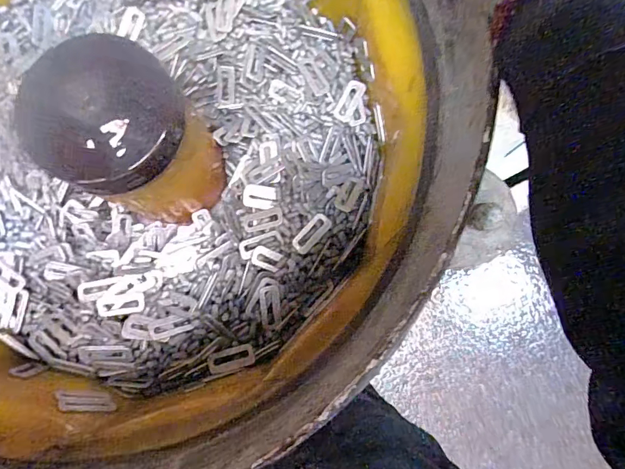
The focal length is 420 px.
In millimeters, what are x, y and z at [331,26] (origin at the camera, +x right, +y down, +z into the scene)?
(28, -299, 601)

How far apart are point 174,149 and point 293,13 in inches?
11.67

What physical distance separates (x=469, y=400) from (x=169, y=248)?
1.289m

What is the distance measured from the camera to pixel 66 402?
462mm

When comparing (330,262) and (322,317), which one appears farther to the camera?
(330,262)

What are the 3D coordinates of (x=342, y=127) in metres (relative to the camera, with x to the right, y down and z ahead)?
(0.043, -0.152, 0.588)

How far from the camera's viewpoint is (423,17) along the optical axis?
41.2 centimetres

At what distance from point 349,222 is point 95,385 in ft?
1.291

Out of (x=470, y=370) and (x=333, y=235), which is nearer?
(x=333, y=235)

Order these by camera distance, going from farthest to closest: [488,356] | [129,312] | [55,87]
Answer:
1. [488,356]
2. [129,312]
3. [55,87]

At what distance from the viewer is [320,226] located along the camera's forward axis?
568 mm

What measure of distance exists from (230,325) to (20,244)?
31.5cm

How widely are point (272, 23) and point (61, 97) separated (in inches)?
12.56

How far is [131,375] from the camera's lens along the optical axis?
545mm

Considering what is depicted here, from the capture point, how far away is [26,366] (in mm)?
524

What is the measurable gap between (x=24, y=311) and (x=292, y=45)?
521mm

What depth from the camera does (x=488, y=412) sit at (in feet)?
4.774

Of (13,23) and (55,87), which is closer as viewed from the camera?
(55,87)

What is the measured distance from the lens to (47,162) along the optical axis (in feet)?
1.368

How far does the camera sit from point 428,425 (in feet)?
4.853

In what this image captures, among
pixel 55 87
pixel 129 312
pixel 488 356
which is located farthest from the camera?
pixel 488 356

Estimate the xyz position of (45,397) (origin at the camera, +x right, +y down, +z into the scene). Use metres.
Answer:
(-0.302, 0.184, 0.470)

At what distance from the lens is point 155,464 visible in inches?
13.73
